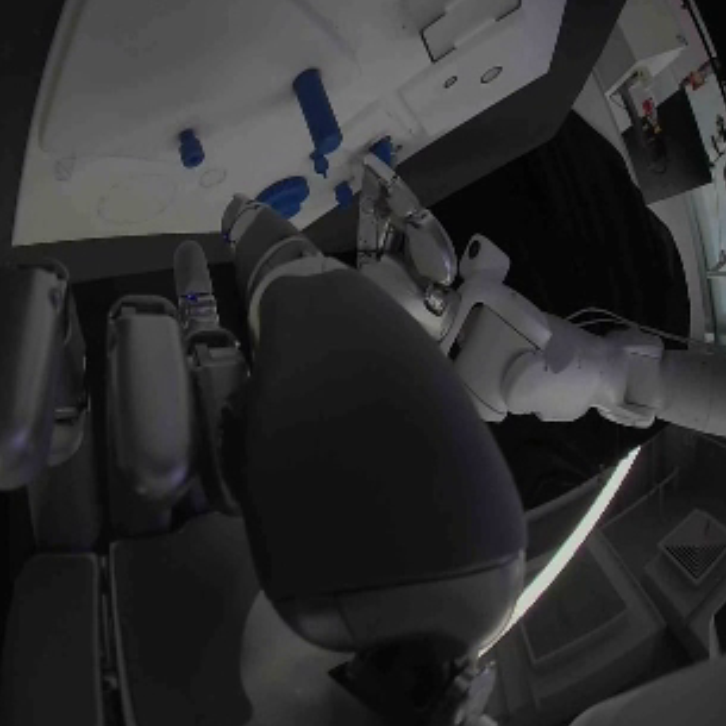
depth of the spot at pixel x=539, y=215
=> It's 1341mm away.
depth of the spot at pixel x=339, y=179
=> It's 351mm away.
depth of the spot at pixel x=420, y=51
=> It's 187mm away.
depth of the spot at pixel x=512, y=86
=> It's 290mm away.
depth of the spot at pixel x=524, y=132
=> It's 491mm away.
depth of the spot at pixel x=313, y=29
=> It's 118mm away.
